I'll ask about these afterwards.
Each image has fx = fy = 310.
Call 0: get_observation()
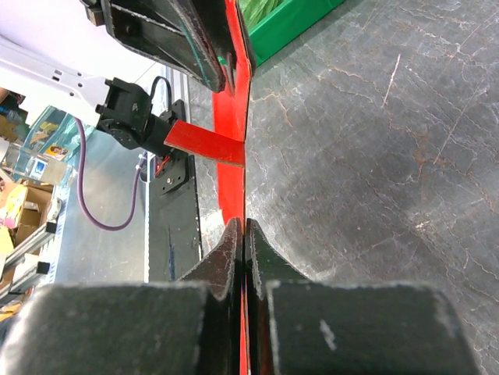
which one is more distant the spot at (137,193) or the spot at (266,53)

The spot at (137,193)

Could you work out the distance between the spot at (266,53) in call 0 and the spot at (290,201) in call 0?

25 cm

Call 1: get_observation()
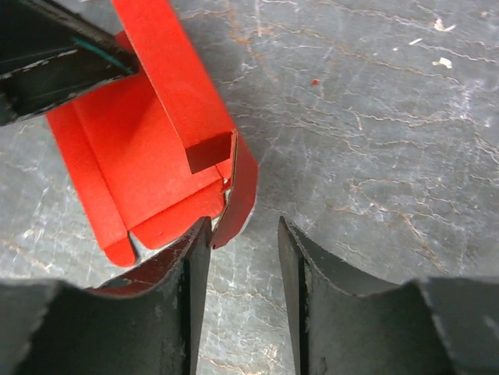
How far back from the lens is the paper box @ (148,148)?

22 cm

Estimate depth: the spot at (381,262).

19 cm

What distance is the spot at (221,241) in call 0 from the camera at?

11 cm

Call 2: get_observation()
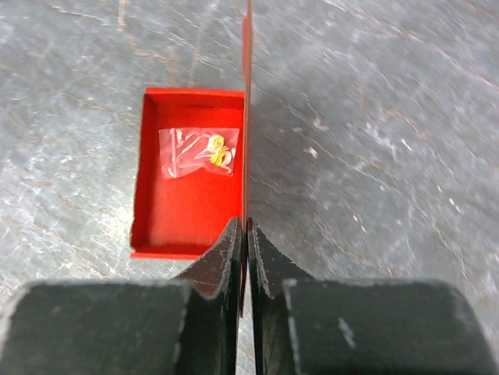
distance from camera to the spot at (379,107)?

25 cm

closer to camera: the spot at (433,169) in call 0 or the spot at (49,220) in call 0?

The spot at (433,169) in call 0

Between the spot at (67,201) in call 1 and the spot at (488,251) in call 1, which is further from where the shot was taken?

The spot at (67,201) in call 1

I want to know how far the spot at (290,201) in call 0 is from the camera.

37 cm

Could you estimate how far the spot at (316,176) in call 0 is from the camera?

36 cm

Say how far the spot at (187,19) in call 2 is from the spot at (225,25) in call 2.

4 cm

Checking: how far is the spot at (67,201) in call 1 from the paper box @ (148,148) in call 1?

8 cm

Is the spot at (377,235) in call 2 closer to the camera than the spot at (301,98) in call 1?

No

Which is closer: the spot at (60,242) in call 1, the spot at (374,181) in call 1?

The spot at (374,181) in call 1

